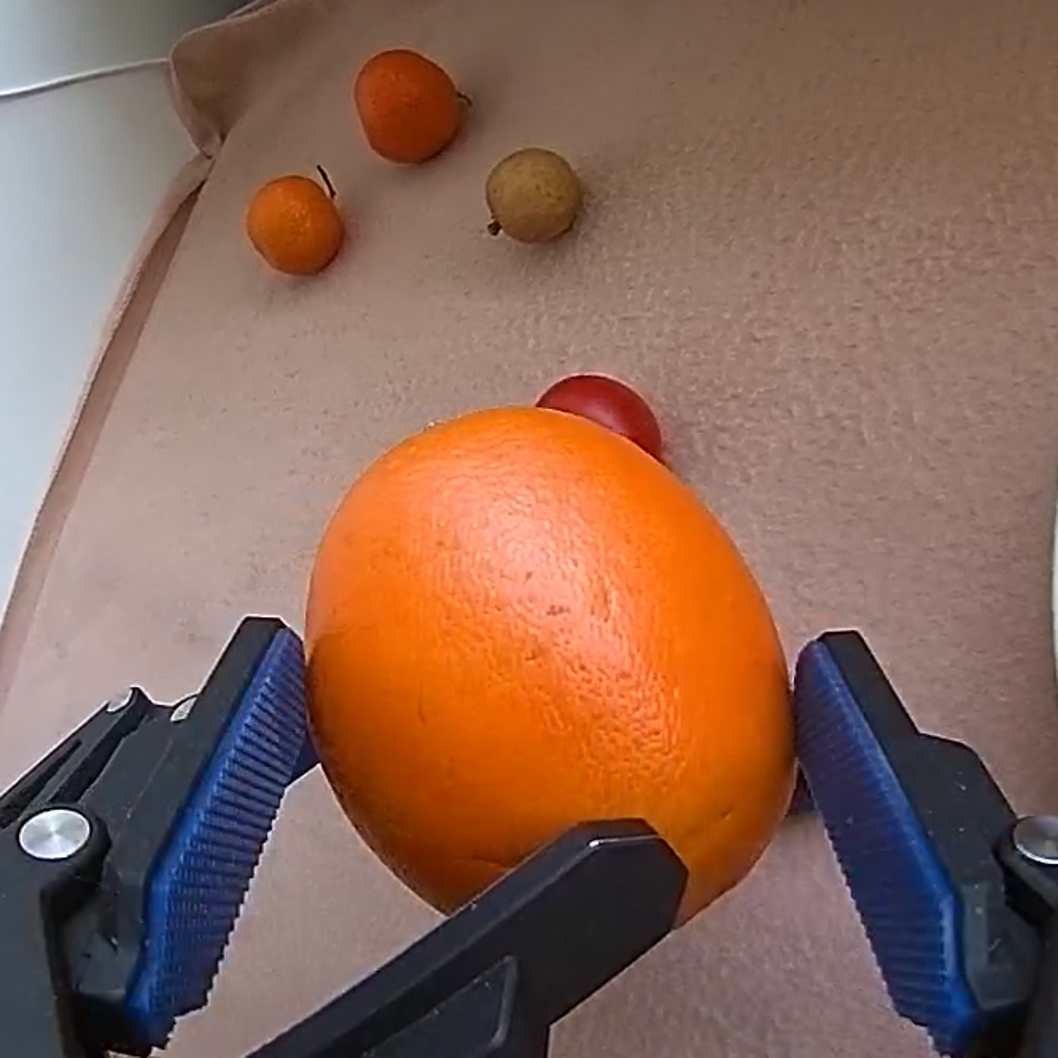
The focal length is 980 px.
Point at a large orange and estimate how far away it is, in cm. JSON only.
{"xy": [536, 635], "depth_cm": 10.4}
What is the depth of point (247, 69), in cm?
43.5
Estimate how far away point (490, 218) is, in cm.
28.3
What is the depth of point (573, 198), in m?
0.277
